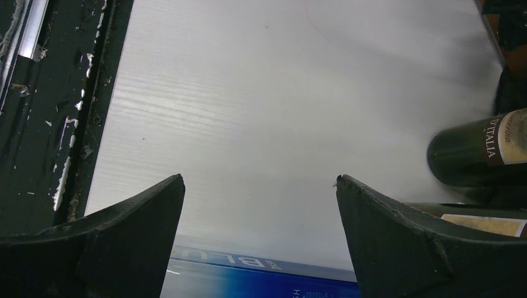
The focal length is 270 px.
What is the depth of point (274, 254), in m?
0.270
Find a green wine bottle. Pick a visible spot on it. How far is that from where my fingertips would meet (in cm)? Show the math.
Where the fingertips would meet: pixel (259, 180), depth ≈ 15.0 cm
Green wine bottle: pixel (476, 154), depth ≈ 27.4 cm
Forward = object depth − fingertip depth = 27.4 − 15.0 = 12.4 cm
Right of the fingertips ≈ 22.3 cm
Down from the fingertips ≈ -1.2 cm
Distance = √(forward² + right² + down²) = √(12.4² + 22.3² + (-1.2)²) = 25.5 cm
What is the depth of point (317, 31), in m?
0.324
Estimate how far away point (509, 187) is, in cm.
31.2
